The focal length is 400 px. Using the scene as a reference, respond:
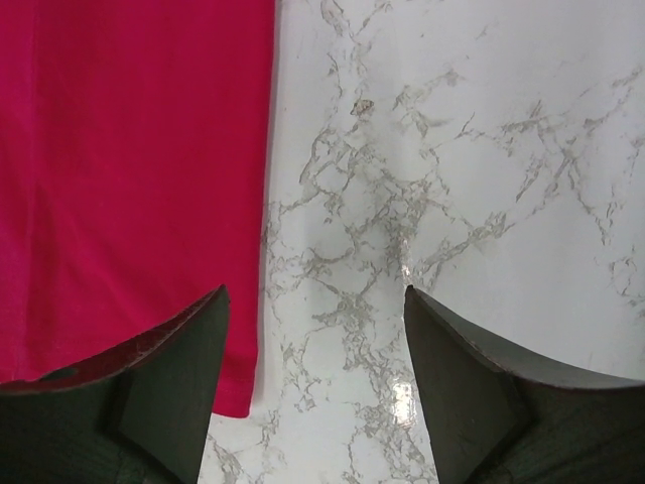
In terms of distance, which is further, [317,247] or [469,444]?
[317,247]

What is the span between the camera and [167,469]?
0.292 ft

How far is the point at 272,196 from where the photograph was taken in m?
0.22

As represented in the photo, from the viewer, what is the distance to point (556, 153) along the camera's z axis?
0.688 feet

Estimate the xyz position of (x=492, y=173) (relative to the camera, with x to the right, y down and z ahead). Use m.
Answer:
(0.093, -0.037, 0.213)

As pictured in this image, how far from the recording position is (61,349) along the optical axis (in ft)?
0.75

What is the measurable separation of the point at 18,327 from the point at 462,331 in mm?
252

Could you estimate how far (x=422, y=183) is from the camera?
215 mm

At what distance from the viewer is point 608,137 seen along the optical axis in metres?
0.21

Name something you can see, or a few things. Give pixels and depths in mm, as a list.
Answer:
- red t-shirt (141, 151): 219 mm

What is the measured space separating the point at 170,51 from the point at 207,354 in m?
0.17

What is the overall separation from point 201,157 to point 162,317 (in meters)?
0.09

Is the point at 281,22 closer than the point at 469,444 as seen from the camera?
No

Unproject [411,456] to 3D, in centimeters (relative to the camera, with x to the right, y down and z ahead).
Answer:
(5.3, 12.5, 22.9)

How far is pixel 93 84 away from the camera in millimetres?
216

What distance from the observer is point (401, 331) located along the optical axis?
8.78 inches

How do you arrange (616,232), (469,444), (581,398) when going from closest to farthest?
1. (581,398)
2. (469,444)
3. (616,232)
